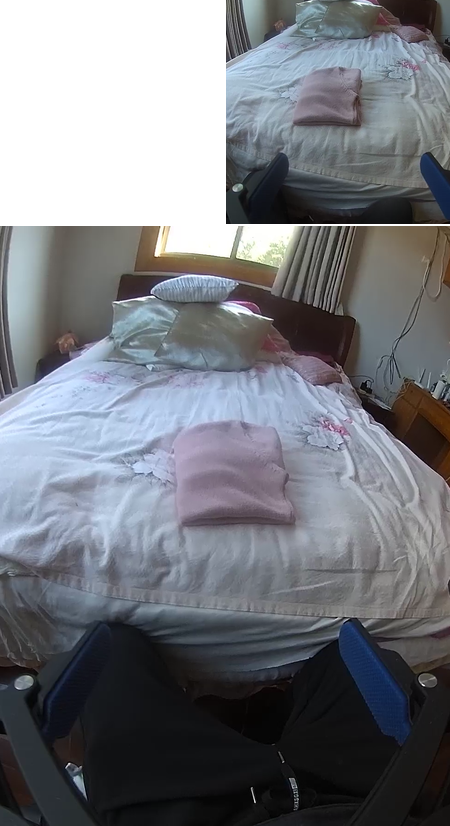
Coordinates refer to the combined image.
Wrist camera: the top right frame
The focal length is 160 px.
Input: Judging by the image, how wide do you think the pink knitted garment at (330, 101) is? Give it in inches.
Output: 9.0 in.
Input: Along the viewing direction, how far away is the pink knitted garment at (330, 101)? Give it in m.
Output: 0.536 m.
